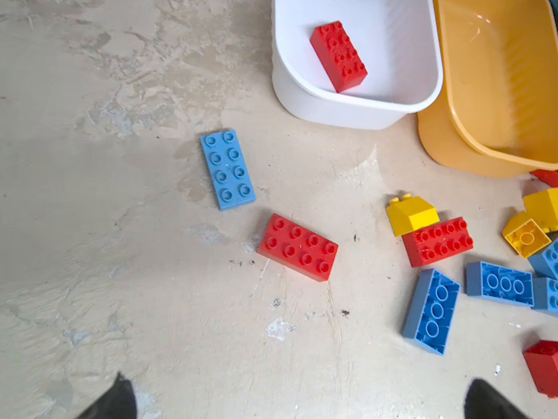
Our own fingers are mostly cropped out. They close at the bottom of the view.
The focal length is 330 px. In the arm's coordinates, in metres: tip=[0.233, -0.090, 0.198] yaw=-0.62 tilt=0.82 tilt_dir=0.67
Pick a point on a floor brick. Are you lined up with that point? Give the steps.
Floor brick: at (297, 247)
Going straight down, the gripper lands at: (230, 347)
Error right in the image ~ 0.049 m
Error up in the image ~ 0.074 m
Image right, in the arm's axes = (cos(yaw), sin(yaw)) = (cos(-0.62), sin(-0.62)) = (0.814, -0.581)
Image up, in the arm's axes = (-sin(yaw), cos(yaw)) = (0.581, 0.814)
Move = error right * image right + error up * image up = 0.049 * (0.814, -0.581) + 0.074 * (0.581, 0.814) = (0.083, 0.032) m
New position = tip + move = (0.233, -0.090) + (0.083, 0.032) = (0.316, -0.058) m
Distance to move = sqrt(0.083**2 + 0.032**2) = 0.089 m
Lined up (within 0.02 m)? 0.089 >= 0.02, so no
